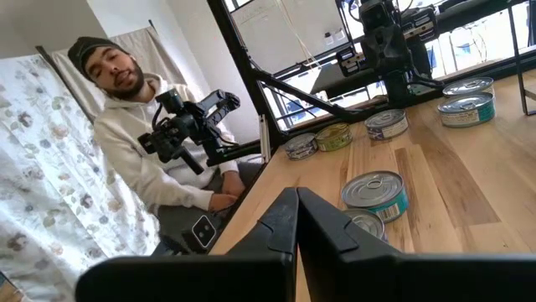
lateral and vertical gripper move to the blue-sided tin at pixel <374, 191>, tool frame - right 12.4 centimeters and down 12.3 centimeters
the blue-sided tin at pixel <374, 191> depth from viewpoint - 36.5 centimeters
